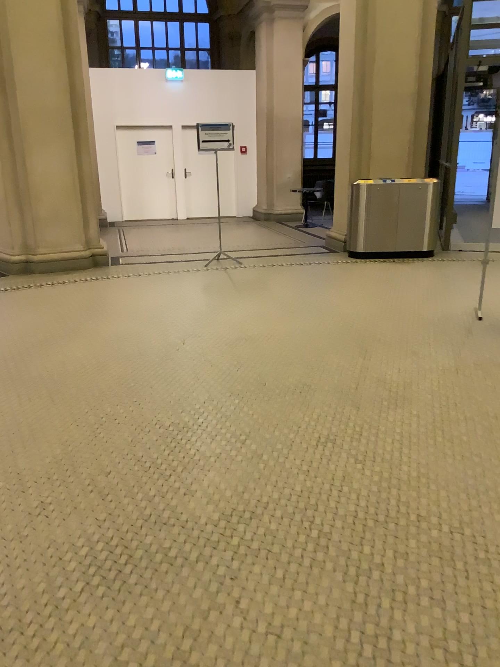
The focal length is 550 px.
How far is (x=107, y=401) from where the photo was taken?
3207 mm

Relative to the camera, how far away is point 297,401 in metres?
3.18

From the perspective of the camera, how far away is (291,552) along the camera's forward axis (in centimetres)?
198

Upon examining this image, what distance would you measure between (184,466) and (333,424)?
827 mm

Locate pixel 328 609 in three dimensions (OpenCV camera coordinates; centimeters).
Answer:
(25, 89, 173)

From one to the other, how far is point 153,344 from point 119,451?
151 centimetres

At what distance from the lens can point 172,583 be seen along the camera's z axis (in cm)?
185

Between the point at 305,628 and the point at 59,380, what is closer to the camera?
the point at 305,628

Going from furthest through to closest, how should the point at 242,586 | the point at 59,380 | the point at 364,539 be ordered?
the point at 59,380, the point at 364,539, the point at 242,586

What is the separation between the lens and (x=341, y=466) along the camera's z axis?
8.28 ft

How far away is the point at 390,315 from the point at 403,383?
1437 millimetres

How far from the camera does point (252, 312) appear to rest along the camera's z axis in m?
4.85

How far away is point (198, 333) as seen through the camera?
4344 millimetres

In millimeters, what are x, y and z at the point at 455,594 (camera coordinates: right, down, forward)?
(667, 863, 1787)

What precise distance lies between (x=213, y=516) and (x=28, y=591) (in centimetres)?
70

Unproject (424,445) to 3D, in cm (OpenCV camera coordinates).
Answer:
(85, 58, 268)

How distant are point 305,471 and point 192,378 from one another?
48.7 inches

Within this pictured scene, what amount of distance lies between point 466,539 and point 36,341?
10.9ft

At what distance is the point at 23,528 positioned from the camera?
2133 mm

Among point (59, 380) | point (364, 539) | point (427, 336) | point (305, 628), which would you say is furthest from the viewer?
point (427, 336)

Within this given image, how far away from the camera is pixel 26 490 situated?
2387 millimetres
